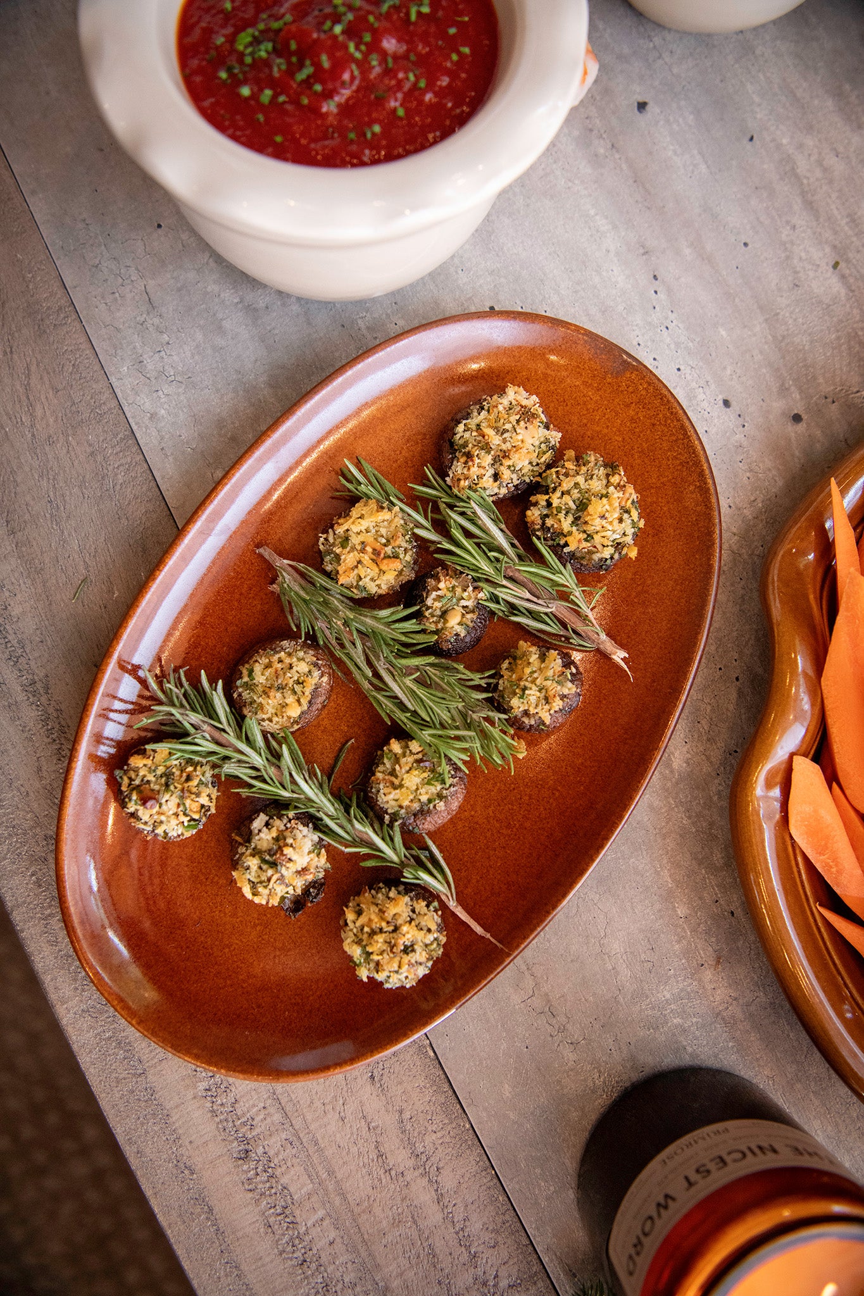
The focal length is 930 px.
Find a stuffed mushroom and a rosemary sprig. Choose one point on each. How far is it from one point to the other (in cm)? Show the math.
Stuffed mushroom: pixel (586, 512), depth ≈ 35.5 cm
Rosemary sprig: pixel (289, 781), depth ≈ 35.0 cm
Gap in the image plane ≈ 15.1 cm
Depth gap = 35.5 - 35.0 = 0.5 cm
Straight-line distance = √(gap in the image plane² + depth gap²) = √(15.1² + 0.5²) = 15.1 cm
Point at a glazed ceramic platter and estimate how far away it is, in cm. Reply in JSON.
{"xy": [503, 816], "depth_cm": 37.5}
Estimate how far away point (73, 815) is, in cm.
34.7
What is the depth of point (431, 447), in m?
0.371
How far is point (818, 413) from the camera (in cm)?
41.0
